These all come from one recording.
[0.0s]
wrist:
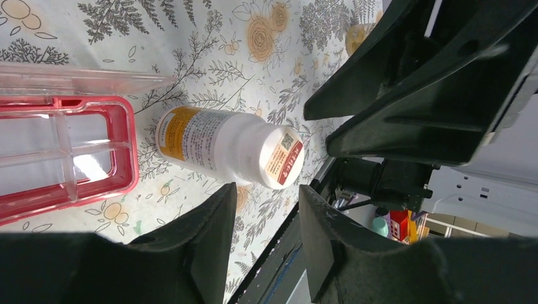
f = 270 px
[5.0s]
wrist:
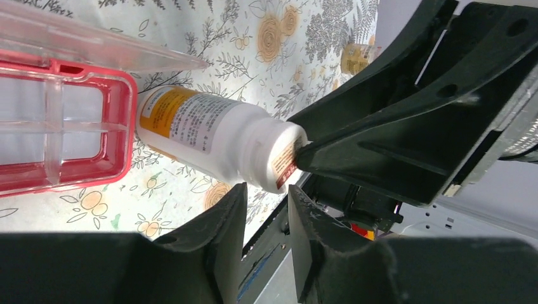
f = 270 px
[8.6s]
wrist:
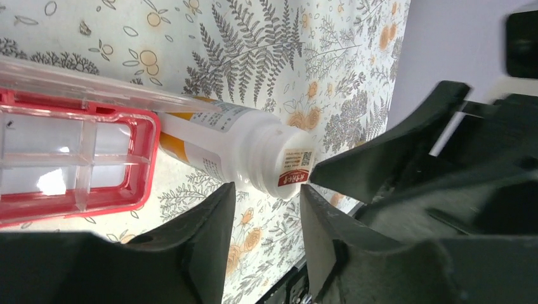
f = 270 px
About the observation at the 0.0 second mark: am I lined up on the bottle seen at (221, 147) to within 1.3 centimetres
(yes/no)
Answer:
no
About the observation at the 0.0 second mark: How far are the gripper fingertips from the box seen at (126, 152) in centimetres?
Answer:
10.5 centimetres
